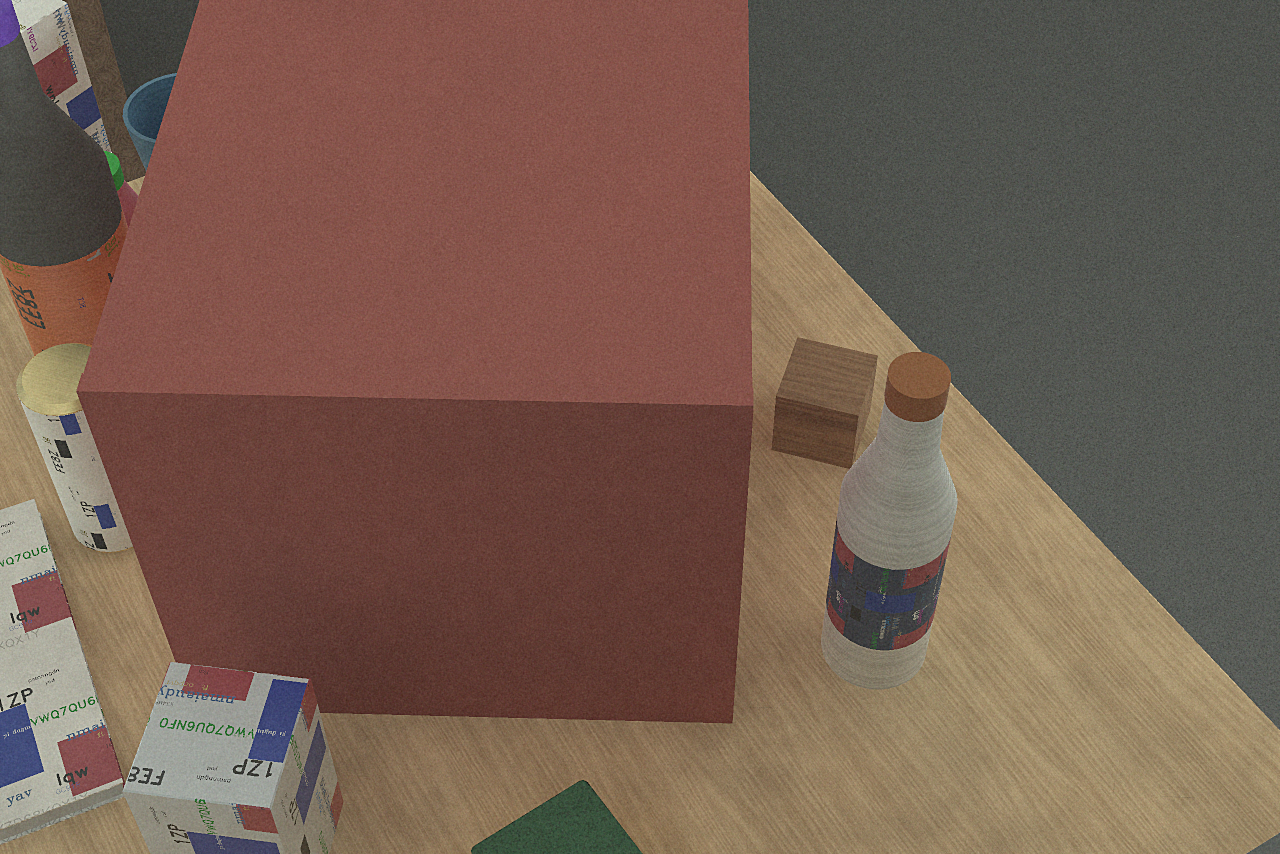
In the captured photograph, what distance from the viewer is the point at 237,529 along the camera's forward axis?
87.7 centimetres

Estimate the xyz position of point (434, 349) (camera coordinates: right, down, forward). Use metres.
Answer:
(-0.093, -0.035, 0.818)

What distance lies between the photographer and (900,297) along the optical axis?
236.8cm

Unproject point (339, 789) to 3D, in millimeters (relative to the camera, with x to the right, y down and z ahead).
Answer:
(-159, 192, 956)

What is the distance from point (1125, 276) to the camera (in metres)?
2.391

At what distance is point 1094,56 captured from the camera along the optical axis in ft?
8.827

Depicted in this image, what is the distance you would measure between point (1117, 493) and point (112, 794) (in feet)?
4.811

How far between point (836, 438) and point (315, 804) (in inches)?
15.24

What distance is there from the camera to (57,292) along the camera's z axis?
3.406 ft

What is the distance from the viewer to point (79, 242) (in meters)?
1.018

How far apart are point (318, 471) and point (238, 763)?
14.2 cm

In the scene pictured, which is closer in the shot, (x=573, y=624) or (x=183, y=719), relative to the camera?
(x=183, y=719)

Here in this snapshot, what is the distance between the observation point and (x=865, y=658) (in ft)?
3.254

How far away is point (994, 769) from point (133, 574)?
1.672 feet

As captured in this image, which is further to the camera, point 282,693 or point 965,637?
point 965,637

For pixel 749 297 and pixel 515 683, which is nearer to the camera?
pixel 749 297

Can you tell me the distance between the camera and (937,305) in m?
2.358
